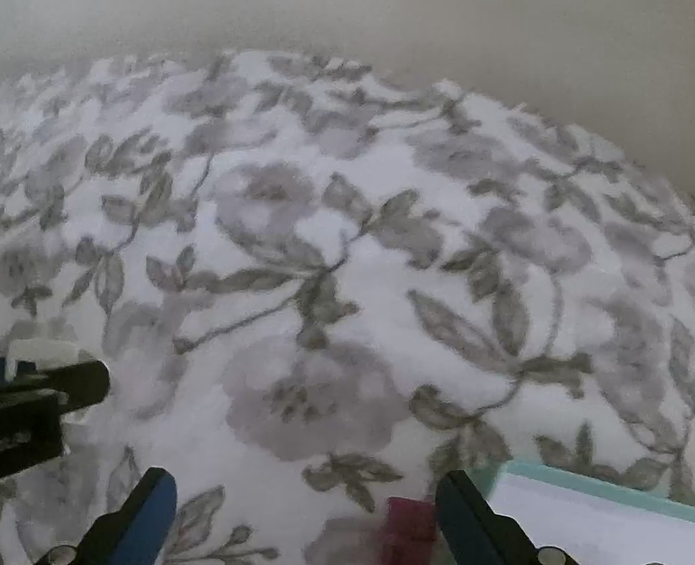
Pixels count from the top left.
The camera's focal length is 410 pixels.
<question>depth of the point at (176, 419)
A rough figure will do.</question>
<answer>That's 0.16 m.</answer>
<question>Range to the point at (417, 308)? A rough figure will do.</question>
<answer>About 0.19 m from the camera.</answer>
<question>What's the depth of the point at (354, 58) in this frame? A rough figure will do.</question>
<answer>0.34 m from the camera.</answer>
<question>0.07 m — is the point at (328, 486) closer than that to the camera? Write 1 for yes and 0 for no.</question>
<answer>0</answer>
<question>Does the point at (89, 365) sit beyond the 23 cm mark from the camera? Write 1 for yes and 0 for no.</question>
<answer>0</answer>
